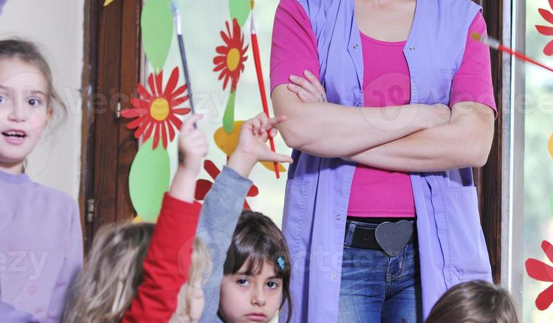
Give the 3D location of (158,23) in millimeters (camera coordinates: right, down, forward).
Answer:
(-337, -397, 3426)

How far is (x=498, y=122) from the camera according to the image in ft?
10.1

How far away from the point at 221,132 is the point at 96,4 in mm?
555

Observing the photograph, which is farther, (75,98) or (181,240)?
(75,98)

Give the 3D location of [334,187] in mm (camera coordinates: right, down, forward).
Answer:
(124, 55, 2527)

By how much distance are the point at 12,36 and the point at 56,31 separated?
77 cm

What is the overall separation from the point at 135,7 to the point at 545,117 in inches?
48.0

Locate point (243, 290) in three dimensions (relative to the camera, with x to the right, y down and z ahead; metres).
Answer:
(-0.07, 0.26, 2.38)

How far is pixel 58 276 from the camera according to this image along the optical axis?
2283 millimetres

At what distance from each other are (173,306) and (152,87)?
1.53 m

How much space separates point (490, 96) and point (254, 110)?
0.89 metres

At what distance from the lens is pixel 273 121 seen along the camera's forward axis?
90.9 inches

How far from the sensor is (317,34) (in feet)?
8.61

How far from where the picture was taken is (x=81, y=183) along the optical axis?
3461 mm

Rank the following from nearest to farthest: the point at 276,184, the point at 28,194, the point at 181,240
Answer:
the point at 181,240 < the point at 28,194 < the point at 276,184

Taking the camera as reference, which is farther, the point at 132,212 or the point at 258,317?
the point at 132,212

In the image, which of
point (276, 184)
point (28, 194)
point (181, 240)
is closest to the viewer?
point (181, 240)

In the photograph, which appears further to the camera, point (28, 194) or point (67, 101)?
point (67, 101)

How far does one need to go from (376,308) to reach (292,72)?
54 cm

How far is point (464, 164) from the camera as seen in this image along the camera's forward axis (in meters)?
2.49

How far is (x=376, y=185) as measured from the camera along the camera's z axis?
99.0 inches

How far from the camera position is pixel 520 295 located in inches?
121

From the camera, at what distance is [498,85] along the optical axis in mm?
3066
